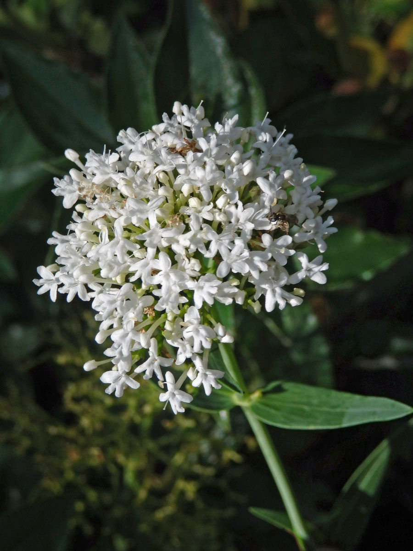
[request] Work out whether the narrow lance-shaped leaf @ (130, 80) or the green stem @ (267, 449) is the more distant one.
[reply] narrow lance-shaped leaf
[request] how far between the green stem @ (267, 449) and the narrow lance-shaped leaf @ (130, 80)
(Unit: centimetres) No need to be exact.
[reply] 10
